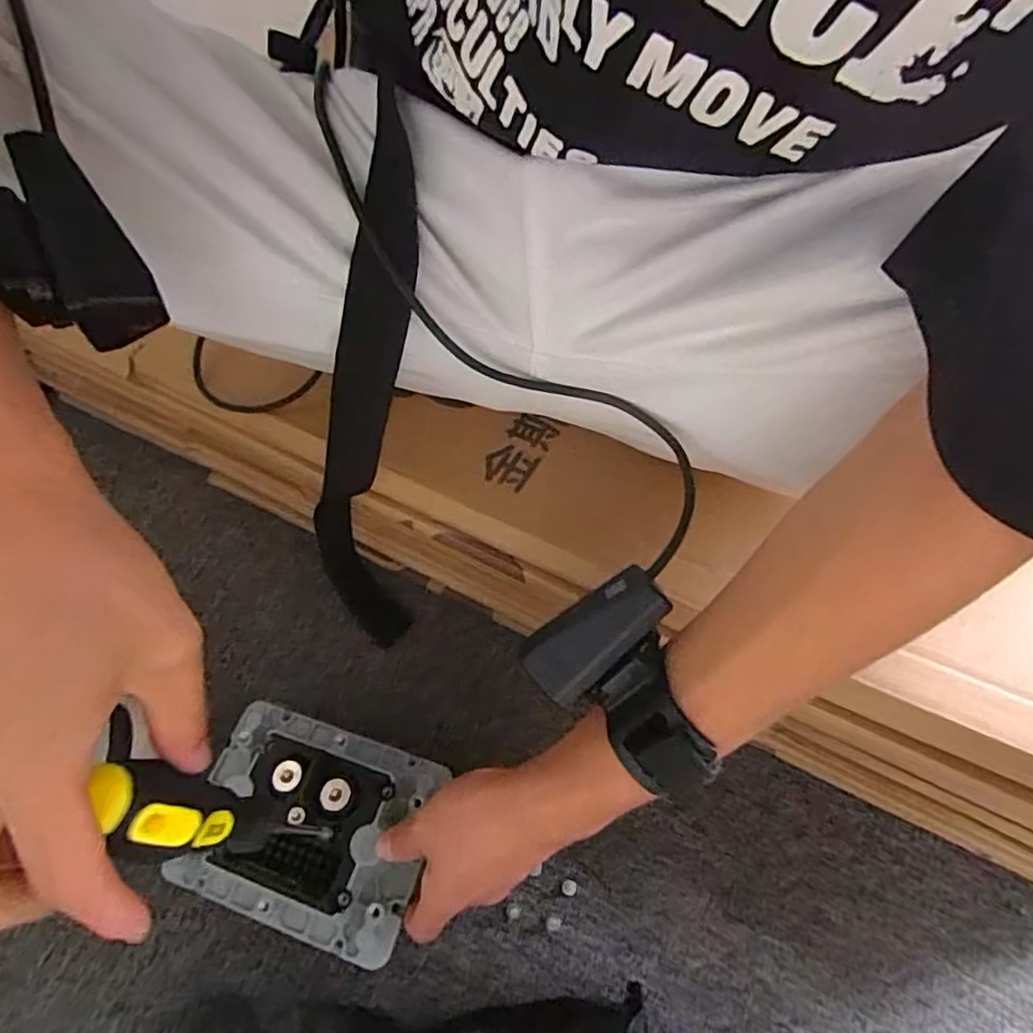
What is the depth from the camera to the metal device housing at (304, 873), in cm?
39.1
